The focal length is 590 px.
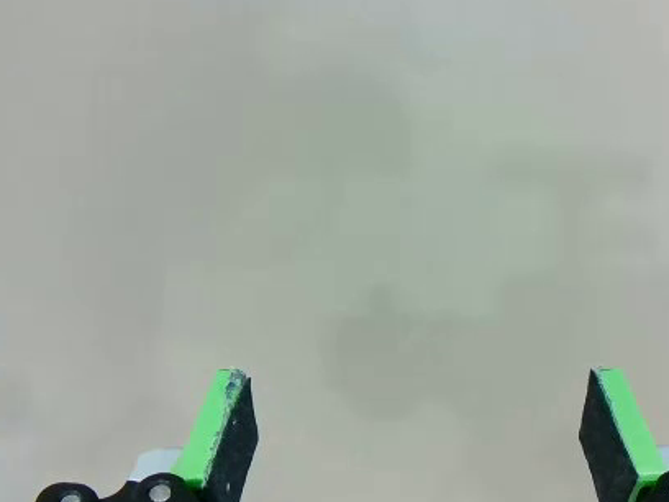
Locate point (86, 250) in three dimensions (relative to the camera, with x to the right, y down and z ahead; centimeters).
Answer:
(-11.6, 0.1, 26.1)

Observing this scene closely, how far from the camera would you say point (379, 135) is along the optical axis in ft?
0.893

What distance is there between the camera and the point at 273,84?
0.271 metres

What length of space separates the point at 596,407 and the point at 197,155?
0.664 feet

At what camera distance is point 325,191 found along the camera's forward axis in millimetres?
269

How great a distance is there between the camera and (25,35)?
0.870 feet

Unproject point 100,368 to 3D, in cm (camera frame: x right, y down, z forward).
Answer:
(-10.9, 5.4, 25.7)

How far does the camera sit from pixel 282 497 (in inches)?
10.14

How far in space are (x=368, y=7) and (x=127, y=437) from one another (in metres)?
0.236

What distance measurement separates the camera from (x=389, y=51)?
275mm

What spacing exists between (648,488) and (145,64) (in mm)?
266

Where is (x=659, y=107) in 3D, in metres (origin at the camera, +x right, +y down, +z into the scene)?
(0.176, -0.078, 0.283)

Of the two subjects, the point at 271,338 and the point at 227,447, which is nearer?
the point at 227,447

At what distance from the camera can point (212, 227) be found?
26.5 cm

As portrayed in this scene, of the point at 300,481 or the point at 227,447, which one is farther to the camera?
the point at 300,481

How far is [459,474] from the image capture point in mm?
263

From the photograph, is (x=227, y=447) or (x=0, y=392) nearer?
(x=227, y=447)

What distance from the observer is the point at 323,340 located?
26.4cm

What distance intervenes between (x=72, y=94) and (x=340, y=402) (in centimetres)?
19.4

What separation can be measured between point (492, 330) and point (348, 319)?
0.068 m

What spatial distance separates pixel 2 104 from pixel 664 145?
0.348 metres
